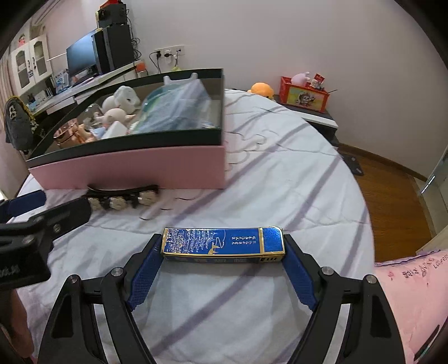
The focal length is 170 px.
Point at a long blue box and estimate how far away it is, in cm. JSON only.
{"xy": [223, 245], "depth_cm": 10.3}
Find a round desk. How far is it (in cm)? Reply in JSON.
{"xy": [280, 174], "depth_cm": 16.2}
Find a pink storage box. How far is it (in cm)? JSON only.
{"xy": [131, 169], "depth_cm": 13.5}
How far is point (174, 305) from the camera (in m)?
0.092
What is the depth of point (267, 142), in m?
0.194
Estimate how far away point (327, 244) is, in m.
0.114
